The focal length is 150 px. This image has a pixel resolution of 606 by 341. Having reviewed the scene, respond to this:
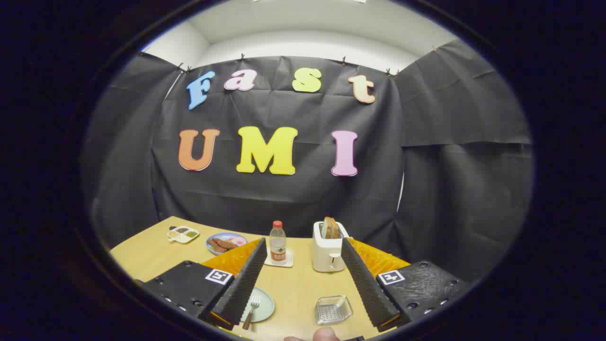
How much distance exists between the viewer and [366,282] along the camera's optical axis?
6.8cm

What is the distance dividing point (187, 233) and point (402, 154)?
137.9 cm

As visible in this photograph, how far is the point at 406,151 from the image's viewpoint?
2.739 feet

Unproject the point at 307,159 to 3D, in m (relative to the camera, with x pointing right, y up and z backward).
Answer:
(0.003, 0.092, -0.880)

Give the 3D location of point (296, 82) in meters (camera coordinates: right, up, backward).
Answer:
(-0.074, 0.712, -0.854)

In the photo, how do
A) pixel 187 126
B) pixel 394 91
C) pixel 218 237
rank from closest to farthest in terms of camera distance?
pixel 218 237
pixel 187 126
pixel 394 91

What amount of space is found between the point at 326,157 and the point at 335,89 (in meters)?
0.560

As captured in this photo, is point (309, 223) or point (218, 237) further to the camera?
point (309, 223)

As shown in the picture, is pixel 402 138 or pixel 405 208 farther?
pixel 402 138

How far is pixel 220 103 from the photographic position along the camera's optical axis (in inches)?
31.07

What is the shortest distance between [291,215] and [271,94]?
0.888 m

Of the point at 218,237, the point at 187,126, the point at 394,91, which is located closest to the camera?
the point at 218,237

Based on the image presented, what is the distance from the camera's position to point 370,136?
882mm

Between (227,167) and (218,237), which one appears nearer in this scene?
(218,237)

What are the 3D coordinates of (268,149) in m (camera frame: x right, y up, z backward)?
(-0.228, 0.162, -0.857)

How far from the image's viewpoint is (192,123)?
768 mm

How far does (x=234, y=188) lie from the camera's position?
0.832 m

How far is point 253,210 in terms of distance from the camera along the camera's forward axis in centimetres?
84.6

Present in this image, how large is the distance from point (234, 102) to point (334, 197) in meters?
0.946

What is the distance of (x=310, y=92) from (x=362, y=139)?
1.614 feet

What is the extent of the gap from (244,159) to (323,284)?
820mm

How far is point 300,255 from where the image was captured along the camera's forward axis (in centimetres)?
58.8

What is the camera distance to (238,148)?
32.82 inches
